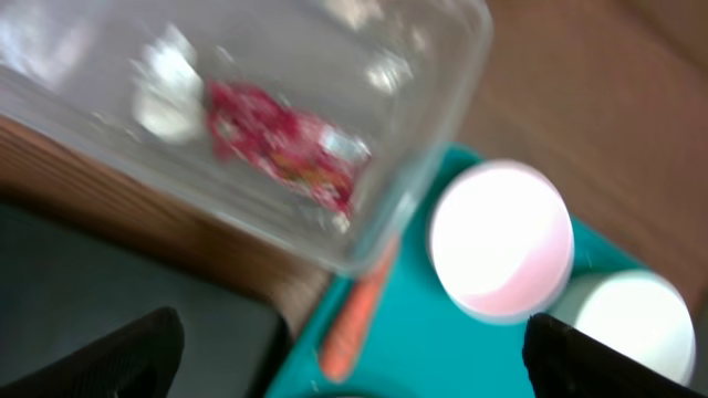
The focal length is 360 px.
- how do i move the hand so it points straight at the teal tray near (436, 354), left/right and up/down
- Right: 73 mm and down: 192 mm.
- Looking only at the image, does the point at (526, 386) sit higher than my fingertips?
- No.
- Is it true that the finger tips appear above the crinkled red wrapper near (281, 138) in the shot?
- No.
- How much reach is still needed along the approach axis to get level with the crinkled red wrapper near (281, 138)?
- About 188 mm.
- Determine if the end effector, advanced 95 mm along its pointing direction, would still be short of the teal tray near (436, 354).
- Yes.
